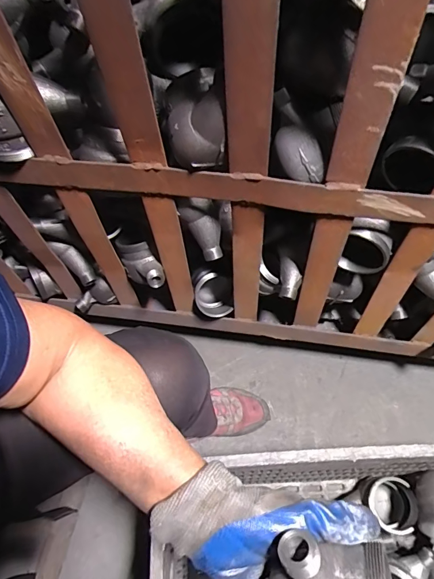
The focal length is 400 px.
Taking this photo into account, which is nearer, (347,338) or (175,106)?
(175,106)

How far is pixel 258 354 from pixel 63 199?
50.7cm

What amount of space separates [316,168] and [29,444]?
39.0 cm

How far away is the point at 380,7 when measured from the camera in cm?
27.0

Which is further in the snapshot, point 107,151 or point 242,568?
point 107,151

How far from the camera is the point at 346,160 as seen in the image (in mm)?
384

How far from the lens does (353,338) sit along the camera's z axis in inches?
27.77

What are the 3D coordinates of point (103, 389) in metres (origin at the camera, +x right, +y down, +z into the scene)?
(-0.093, 0.082, 0.326)

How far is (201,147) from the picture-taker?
15.74 inches

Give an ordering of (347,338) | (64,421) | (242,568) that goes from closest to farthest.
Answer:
(242,568) → (64,421) → (347,338)

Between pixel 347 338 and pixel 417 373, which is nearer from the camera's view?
pixel 347 338

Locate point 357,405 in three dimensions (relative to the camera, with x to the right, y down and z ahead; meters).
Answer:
(0.274, 0.227, 0.777)

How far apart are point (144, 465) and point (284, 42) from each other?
386mm

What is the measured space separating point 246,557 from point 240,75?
1.195 feet

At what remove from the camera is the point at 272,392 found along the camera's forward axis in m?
0.81

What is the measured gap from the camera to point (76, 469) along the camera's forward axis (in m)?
0.40

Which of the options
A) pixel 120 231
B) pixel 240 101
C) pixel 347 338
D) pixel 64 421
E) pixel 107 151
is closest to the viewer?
pixel 64 421

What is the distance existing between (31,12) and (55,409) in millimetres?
396

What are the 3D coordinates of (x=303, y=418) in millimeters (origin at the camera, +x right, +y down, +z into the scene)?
(169, 251, 774)

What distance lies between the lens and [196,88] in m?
0.40

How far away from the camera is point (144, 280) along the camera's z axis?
62.3 centimetres

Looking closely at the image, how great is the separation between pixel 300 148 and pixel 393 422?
580 mm

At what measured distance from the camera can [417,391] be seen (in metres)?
0.78
